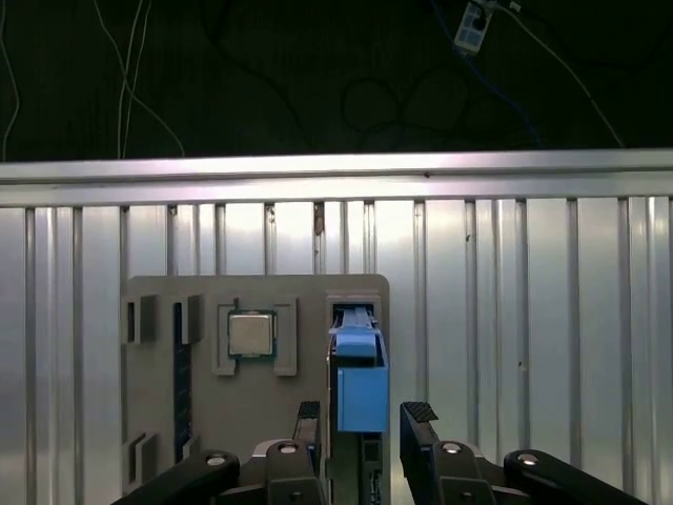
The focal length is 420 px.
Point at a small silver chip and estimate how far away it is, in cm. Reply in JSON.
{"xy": [250, 330], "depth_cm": 31.2}
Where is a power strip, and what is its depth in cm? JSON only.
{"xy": [468, 41], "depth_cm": 114.5}
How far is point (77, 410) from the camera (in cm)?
33.8
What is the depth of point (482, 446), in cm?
32.5
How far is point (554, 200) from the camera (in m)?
0.327
